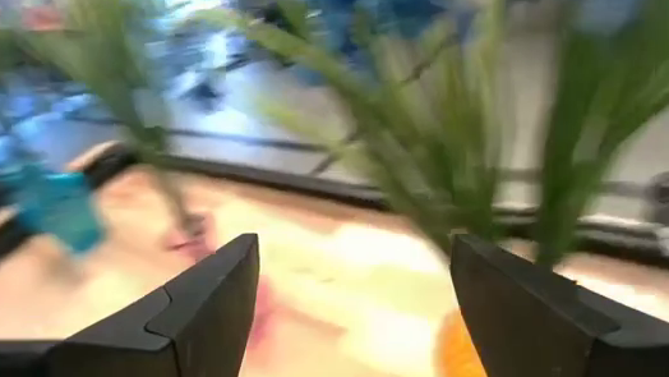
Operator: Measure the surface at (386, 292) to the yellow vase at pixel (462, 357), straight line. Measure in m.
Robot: about 0.142 m
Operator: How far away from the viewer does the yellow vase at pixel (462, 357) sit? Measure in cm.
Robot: about 19.3 cm
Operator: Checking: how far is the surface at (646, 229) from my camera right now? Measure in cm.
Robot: about 29.2 cm
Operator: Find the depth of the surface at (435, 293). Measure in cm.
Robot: about 31.9 cm
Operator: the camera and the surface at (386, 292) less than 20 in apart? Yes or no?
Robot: yes
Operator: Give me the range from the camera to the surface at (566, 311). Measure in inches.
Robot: about 2.7 in
